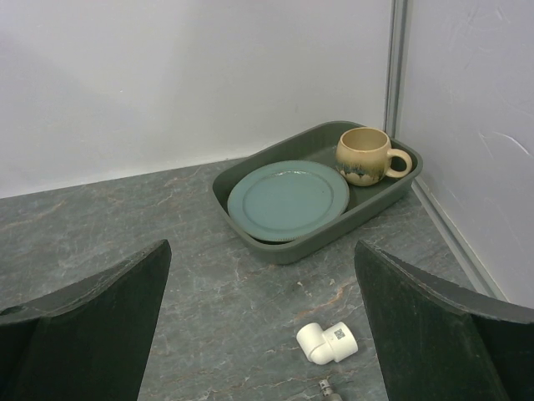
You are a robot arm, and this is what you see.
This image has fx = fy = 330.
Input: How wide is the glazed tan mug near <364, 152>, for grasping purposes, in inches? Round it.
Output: 4 inches.
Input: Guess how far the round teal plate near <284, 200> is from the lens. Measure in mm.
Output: 600 millimeters.
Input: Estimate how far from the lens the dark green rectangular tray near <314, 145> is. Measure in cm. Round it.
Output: 71 centimeters.
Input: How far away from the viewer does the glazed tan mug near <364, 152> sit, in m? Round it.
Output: 0.56 meters.
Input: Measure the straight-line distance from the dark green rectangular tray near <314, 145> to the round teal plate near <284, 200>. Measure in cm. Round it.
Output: 18 centimeters.
